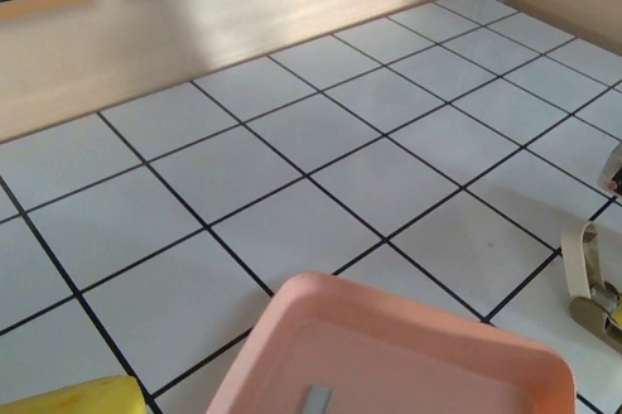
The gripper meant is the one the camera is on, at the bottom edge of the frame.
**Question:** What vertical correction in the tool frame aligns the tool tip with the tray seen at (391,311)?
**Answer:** 4.7 in down

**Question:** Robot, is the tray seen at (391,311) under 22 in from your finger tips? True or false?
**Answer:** True

